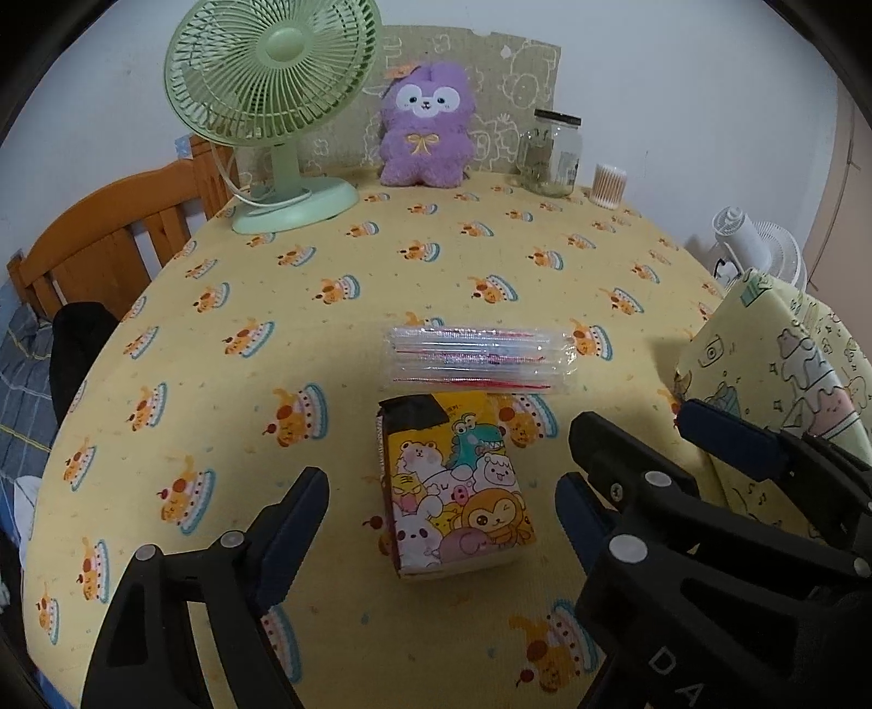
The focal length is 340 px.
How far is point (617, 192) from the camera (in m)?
0.429
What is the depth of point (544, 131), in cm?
37.1
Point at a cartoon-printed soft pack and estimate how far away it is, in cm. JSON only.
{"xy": [458, 515], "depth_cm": 11.1}
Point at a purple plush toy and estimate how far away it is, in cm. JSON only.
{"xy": [428, 109], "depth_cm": 35.1}
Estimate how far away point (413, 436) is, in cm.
13.2
